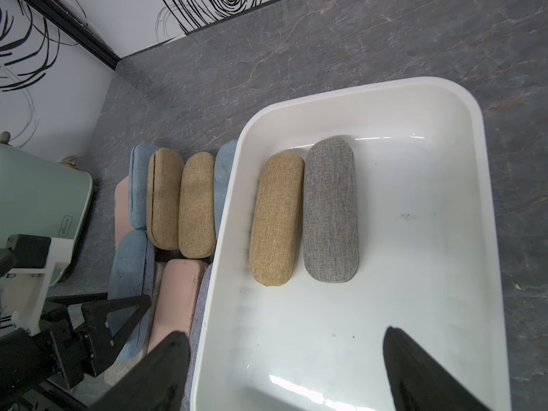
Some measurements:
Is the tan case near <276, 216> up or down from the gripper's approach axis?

down

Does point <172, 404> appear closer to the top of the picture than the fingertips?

no

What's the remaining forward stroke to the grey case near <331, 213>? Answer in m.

about 0.164 meters

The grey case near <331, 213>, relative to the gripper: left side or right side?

right

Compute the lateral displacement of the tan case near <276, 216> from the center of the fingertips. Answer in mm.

left 13 millimeters

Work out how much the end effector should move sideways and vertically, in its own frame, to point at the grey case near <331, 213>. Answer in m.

right 0.048 meters, down 0.031 meters

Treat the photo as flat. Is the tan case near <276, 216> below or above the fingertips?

above

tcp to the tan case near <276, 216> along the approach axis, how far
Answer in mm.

about 183 millimeters

